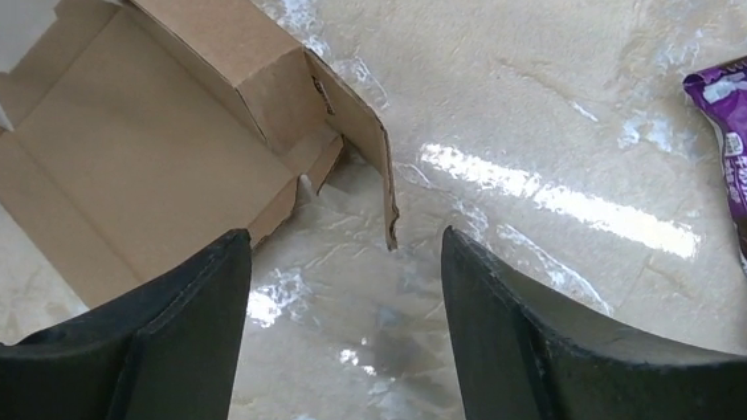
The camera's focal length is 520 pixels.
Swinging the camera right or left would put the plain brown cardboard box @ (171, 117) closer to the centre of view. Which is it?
left
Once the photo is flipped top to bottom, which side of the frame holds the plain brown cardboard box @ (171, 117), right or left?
left
